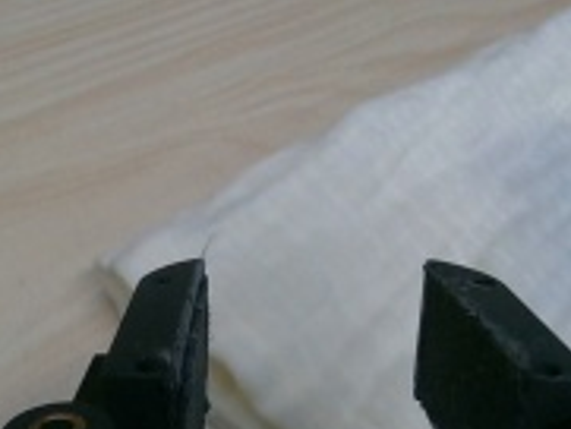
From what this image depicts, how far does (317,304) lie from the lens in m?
0.16

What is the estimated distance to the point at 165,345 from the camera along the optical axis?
0.08m

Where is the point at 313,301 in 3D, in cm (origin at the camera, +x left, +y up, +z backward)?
(-0.7, -2.1, -16.3)

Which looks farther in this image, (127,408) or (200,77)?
(200,77)

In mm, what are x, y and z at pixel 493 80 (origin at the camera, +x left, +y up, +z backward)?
(-66, 42, -226)

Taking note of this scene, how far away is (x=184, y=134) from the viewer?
0.631ft

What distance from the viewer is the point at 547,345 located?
0.258 ft

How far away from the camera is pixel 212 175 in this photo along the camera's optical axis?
18.4 cm

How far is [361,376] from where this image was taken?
0.15m

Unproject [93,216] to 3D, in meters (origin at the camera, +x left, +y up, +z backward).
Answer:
(0.048, -0.001, -0.170)

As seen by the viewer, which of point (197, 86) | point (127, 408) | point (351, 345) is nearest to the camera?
point (127, 408)

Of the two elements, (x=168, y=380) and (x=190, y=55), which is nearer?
(x=168, y=380)

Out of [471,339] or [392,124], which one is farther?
[392,124]

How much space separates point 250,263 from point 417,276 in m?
0.04

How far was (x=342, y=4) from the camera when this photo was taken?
242mm

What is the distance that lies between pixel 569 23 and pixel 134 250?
0.589 feet

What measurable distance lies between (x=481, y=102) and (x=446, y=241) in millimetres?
59

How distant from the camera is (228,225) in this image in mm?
174

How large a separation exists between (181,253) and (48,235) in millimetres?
33

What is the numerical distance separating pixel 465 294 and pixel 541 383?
21mm

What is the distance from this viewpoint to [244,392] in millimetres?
145

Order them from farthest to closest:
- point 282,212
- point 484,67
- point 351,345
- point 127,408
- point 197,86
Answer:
point 484,67 → point 197,86 → point 282,212 → point 351,345 → point 127,408

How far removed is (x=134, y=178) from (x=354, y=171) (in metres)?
0.06
